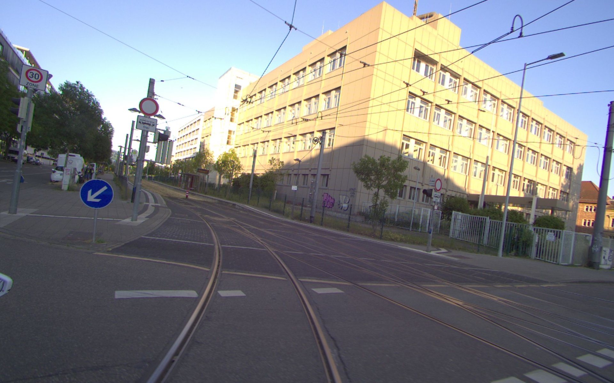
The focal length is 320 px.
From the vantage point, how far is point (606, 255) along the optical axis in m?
20.2

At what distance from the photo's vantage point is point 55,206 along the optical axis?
12657mm

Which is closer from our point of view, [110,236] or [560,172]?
[110,236]

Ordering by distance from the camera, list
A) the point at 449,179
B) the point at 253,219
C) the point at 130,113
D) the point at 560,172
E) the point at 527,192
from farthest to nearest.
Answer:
the point at 560,172 > the point at 527,192 > the point at 449,179 > the point at 253,219 > the point at 130,113

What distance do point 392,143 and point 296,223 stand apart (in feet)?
54.0

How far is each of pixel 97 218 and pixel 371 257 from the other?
31.1 feet

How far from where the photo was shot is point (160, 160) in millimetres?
18396

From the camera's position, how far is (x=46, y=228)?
786cm

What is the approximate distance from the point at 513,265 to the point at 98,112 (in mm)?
28170

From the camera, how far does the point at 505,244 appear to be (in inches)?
810

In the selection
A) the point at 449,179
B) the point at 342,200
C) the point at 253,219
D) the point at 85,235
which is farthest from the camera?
the point at 449,179

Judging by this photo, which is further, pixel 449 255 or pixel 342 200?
pixel 342 200

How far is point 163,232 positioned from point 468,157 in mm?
41243

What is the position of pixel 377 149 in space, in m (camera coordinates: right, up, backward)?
(7.15, 5.07, -32.71)

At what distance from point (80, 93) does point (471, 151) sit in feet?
141

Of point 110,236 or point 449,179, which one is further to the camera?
point 449,179

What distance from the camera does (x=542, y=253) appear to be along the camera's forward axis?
62.3 ft

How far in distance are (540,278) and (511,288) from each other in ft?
12.8

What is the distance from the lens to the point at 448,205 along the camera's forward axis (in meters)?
34.1

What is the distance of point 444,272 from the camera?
33.1 ft

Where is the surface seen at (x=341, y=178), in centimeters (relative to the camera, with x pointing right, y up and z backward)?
(358, 222, -3417)

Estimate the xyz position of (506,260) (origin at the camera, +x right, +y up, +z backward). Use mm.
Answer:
(9985, -2963, -15949)

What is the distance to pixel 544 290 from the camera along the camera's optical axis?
9430 mm
